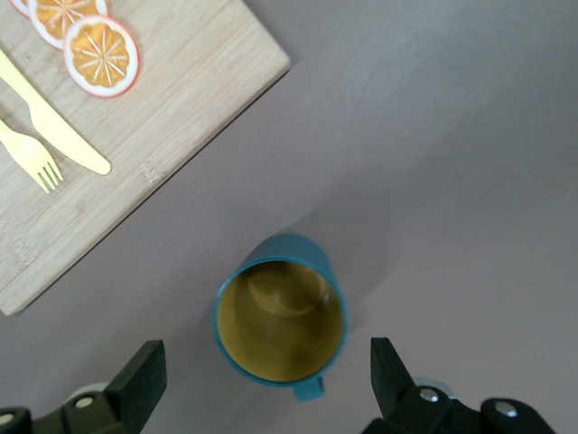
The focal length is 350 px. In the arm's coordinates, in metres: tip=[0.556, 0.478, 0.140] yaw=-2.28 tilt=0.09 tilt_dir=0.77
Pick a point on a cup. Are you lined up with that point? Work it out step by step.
Cup: at (280, 309)
Where the gripper would land: (291, 271)
Gap right in the image ≈ -0.010 m
Gap up in the image ≈ -0.033 m
Image right, in the arm's axes = (cos(yaw), sin(yaw)) = (cos(-2.28), sin(-2.28)) = (-0.651, -0.759)
Image up, in the arm's axes = (-sin(yaw), cos(yaw)) = (0.759, -0.651)
Move = gap right × image right + gap up × image up = -0.010 × (-0.651, -0.759) + (-0.033) × (0.759, -0.651) = (-0.019, 0.029) m
Goal = tip + move = (0.556, 0.478) + (-0.019, 0.029) = (0.537, 0.507) m
Distance to move = √((-0.019)² + 0.029²) = 0.035 m
Lined up (within 0.02 m)? 0.035 ≥ 0.02, so no
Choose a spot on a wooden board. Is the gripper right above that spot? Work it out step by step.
Wooden board: at (209, 56)
Where the gripper would land: (291, 271)
Gap right in the image ≈ -0.059 m
Gap up in the image ≈ 0.173 m
Image right, in the arm's axes = (cos(yaw), sin(yaw)) = (cos(-2.28), sin(-2.28)) = (-0.651, -0.759)
Image up, in the arm's axes = (-sin(yaw), cos(yaw)) = (0.759, -0.651)
Move = gap right × image right + gap up × image up = -0.059 × (-0.651, -0.759) + 0.173 × (0.759, -0.651) = (0.170, -0.068) m
Goal = tip + move = (0.556, 0.478) + (0.170, -0.068) = (0.726, 0.410) m
Distance to move = √(0.170² + (-0.068)²) = 0.183 m
Lined up (within 0.02 m)? 0.183 ≥ 0.02, so no
